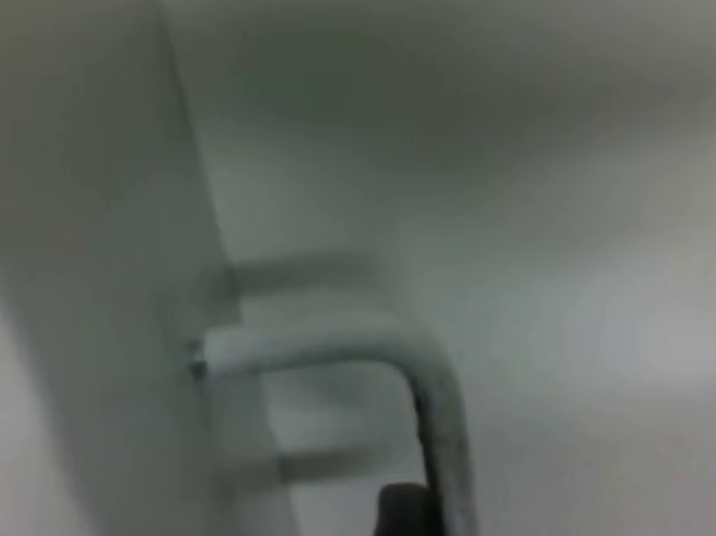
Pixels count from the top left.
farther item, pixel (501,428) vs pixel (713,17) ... Pixel (501,428)
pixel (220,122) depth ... 12.2 cm
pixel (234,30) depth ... 11.7 cm
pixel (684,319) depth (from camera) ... 12.9 cm
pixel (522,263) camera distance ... 12.7 cm
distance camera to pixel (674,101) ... 11.7 cm
